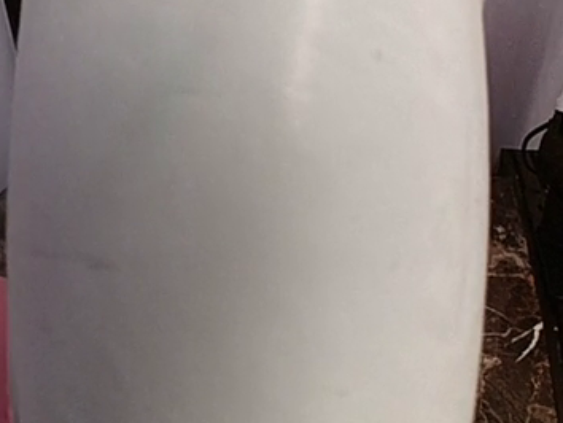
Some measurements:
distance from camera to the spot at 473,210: 5.3 centimeters
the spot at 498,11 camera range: 66.2 centimeters
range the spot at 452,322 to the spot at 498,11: 72.7 centimeters
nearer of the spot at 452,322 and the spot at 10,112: The spot at 452,322
